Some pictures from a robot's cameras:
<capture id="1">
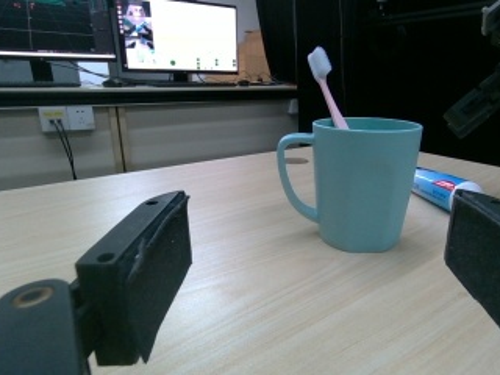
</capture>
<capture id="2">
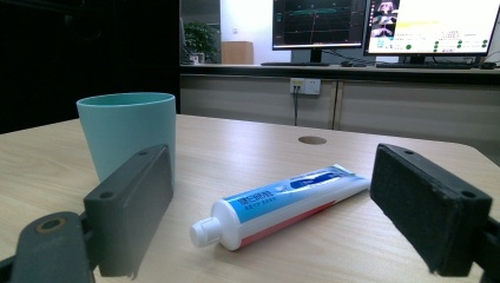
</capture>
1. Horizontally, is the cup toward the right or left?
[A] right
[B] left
B
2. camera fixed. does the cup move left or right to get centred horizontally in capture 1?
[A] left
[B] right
A
